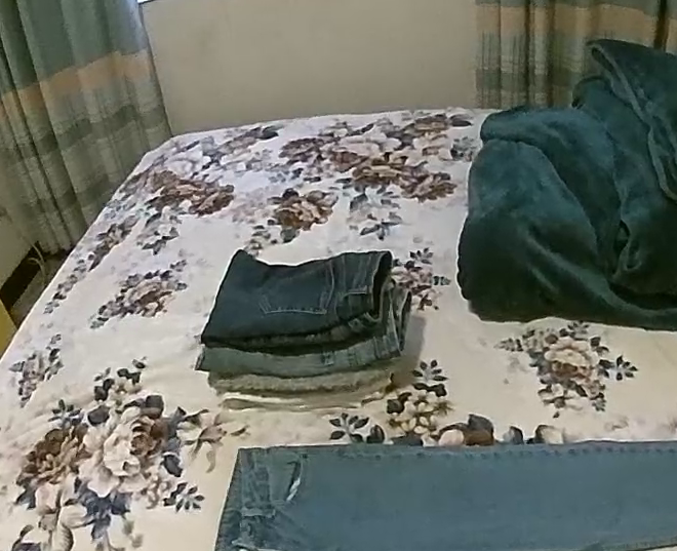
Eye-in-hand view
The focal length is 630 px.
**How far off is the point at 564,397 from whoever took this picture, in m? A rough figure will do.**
0.95 m.

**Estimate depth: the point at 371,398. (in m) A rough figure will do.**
Estimated at 1.03 m.

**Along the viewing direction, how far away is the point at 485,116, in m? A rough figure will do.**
1.78 m from the camera.

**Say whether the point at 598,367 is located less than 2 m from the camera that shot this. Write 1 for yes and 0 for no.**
1

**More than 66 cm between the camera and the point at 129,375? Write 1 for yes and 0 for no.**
1

